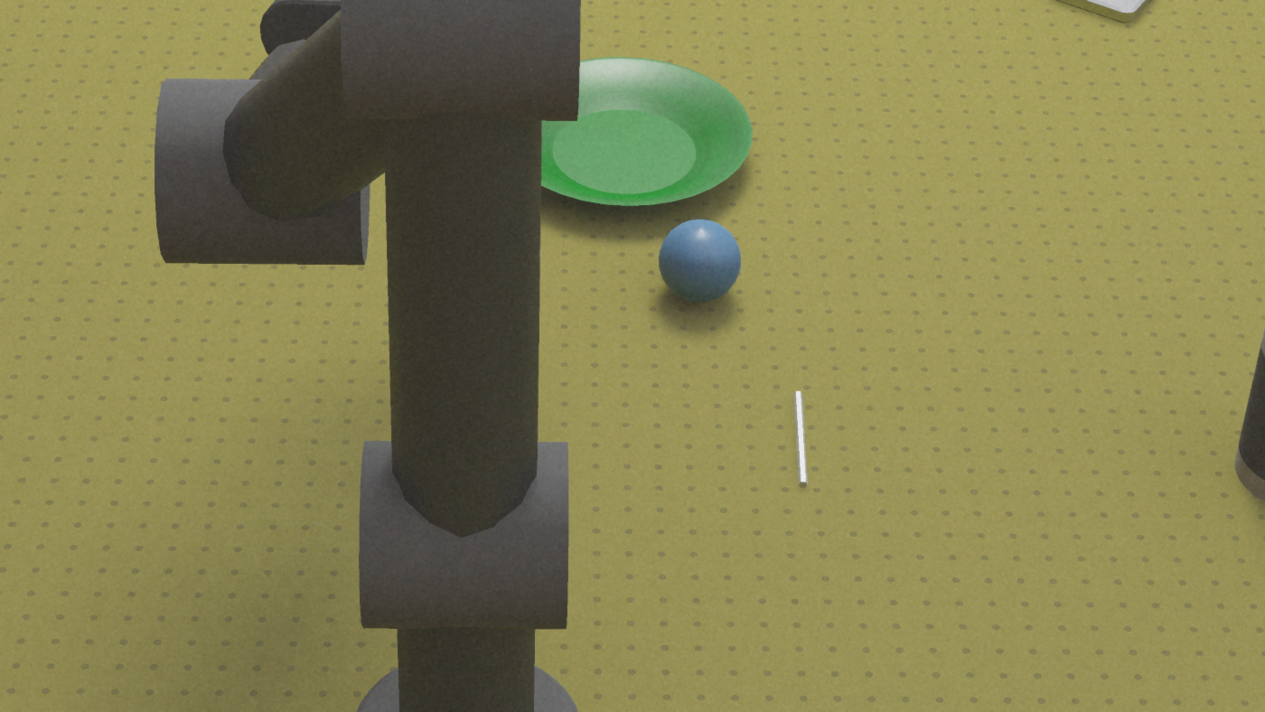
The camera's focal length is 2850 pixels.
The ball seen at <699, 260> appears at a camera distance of 1.77 meters.
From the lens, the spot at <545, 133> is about 1.93 meters away.
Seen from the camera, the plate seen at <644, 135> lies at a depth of 1.94 meters.
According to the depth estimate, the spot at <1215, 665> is 1.58 meters from the camera.
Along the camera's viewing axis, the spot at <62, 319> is 1.78 meters out.
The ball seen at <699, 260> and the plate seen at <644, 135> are 0.19 meters apart.
